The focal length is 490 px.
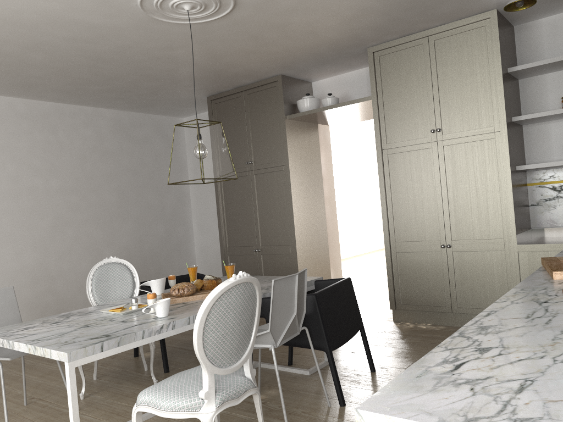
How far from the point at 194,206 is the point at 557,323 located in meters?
5.56

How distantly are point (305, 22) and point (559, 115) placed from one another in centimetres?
198

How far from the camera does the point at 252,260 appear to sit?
17.0ft

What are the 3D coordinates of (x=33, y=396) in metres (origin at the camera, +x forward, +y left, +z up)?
(3.11, 1.58, -1.19)

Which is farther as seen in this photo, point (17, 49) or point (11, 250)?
point (11, 250)

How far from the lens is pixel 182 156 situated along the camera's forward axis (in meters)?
6.40

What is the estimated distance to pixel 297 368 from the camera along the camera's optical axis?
3.14 metres

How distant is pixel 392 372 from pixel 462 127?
1949 mm

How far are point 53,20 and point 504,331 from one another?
3135 mm

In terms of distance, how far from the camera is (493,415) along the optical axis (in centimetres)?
72

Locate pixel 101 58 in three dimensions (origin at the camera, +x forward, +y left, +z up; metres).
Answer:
(3.87, 1.42, 1.21)

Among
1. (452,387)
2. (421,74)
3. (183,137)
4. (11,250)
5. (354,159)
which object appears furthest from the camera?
(354,159)

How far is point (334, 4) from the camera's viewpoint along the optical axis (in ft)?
10.6

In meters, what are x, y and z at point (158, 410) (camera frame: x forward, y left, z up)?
(1.86, 0.47, -0.76)

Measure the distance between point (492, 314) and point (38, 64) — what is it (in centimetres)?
386

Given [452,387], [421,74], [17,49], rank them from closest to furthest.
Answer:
[452,387] < [17,49] < [421,74]

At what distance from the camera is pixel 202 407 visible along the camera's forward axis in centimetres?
182

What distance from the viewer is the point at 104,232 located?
5.43 m

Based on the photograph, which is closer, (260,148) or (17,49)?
(17,49)

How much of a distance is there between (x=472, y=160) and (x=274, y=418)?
2.44 m

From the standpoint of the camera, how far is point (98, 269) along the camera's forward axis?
3400 mm

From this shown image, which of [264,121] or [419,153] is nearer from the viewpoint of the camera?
[419,153]

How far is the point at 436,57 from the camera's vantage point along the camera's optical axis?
3861 millimetres
